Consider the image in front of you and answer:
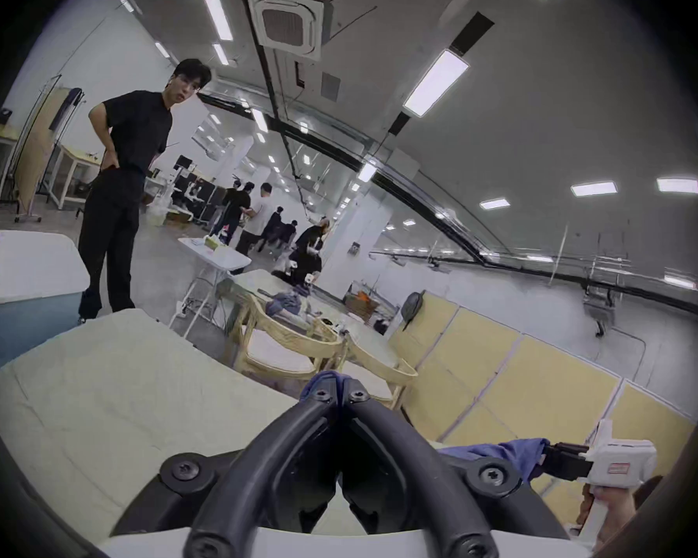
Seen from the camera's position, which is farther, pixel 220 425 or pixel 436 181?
pixel 436 181

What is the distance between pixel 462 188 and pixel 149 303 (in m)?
8.030

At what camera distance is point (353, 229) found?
6583 mm

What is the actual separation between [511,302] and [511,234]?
2.459m

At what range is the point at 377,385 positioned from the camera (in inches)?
61.52

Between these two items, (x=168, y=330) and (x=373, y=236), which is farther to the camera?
(x=373, y=236)

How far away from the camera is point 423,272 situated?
807.2 cm

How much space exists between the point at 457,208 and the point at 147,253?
28.777 ft

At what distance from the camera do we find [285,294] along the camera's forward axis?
2.106m

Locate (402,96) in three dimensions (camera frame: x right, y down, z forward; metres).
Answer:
(1.306, -4.330, 4.009)

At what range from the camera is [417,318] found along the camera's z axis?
10.173 ft

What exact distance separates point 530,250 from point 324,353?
8.469 meters

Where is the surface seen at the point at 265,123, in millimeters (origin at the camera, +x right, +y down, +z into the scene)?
(-2253, -4282, 4824)

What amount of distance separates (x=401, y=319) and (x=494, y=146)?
14.889 feet

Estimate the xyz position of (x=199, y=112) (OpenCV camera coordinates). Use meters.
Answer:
(-4.112, -4.705, 4.100)

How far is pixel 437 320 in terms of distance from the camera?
2.664 meters

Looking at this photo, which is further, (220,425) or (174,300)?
(174,300)

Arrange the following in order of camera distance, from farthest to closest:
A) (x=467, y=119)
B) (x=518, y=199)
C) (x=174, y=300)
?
(x=518, y=199), (x=467, y=119), (x=174, y=300)

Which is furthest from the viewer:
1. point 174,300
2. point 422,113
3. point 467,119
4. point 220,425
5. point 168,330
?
point 467,119

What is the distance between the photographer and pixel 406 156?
255.45 inches

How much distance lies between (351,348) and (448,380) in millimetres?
1228

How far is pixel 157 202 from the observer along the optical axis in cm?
322.1

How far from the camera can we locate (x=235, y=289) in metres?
1.756
